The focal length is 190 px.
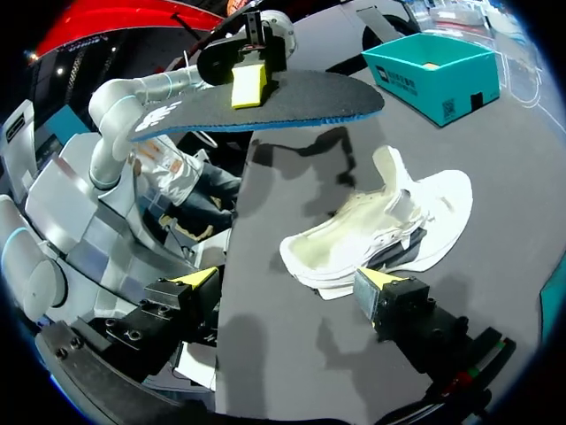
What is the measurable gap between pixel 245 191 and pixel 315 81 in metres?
0.51

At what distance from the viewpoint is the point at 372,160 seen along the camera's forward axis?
0.37 m

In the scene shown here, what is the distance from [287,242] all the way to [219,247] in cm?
80.0

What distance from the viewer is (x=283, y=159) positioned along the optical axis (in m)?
0.59

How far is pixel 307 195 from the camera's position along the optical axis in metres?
0.43

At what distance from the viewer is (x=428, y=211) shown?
0.544ft

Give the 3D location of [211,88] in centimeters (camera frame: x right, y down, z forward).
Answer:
(-7.5, -11.5, 15.1)

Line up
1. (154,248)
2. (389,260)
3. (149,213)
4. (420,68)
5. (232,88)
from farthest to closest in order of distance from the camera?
(149,213) > (154,248) > (420,68) > (389,260) > (232,88)

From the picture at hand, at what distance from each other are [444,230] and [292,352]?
285 millimetres

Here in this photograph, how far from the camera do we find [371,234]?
0.18 meters

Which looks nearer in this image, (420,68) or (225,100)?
(225,100)

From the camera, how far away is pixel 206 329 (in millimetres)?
633

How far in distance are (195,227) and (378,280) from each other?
76.10 inches

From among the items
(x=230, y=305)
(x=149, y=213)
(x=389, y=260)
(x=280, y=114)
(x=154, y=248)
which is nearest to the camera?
(x=280, y=114)

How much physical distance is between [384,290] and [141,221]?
751mm

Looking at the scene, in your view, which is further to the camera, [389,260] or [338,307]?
[338,307]

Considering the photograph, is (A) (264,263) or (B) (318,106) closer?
(B) (318,106)

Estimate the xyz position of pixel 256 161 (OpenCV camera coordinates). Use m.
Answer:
(-0.120, -0.163, 0.708)

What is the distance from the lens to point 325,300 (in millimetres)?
264

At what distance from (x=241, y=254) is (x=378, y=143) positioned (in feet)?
1.39

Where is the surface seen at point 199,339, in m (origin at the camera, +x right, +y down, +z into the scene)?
(-0.414, 0.642, 0.644)

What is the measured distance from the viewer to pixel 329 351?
0.678ft

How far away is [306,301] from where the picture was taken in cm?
28.1
